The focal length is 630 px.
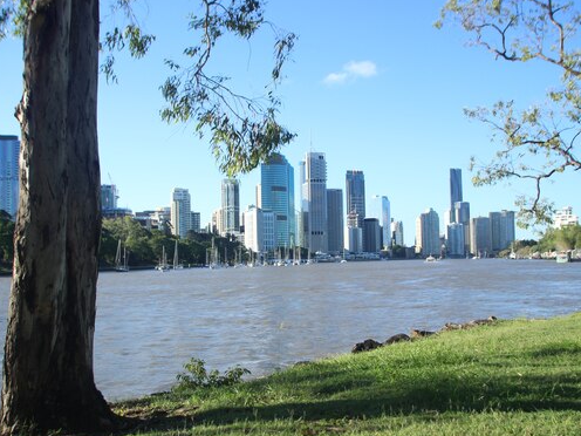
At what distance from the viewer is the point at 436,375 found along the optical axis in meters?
8.74

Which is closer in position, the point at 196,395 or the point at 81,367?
the point at 81,367

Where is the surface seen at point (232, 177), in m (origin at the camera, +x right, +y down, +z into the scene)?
(-0.99, -0.69, 10.77)

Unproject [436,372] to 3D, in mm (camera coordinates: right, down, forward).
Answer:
(2106, 2224, 9118)

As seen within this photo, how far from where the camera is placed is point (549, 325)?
16208 millimetres

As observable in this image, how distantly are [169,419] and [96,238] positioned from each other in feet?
7.36

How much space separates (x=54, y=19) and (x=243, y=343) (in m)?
15.2

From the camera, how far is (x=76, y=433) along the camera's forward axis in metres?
6.58

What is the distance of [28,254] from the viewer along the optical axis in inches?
252

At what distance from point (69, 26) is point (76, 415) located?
419cm

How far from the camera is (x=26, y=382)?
6515 mm

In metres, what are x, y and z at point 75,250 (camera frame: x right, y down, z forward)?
(-2.30, 0.35, 6.79)

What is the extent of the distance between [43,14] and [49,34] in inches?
8.7

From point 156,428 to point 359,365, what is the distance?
4784 mm

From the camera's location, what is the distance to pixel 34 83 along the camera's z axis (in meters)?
6.57

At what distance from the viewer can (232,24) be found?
1094 cm

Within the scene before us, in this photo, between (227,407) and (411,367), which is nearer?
(227,407)

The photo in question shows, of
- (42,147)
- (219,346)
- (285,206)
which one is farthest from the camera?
(285,206)

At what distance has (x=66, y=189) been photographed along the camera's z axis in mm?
6702

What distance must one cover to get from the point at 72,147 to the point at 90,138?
307 millimetres

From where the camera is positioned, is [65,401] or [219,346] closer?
[65,401]

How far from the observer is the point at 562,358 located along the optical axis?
9689 mm

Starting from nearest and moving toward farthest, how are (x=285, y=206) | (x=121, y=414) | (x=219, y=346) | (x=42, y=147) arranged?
(x=42, y=147) < (x=121, y=414) < (x=219, y=346) < (x=285, y=206)
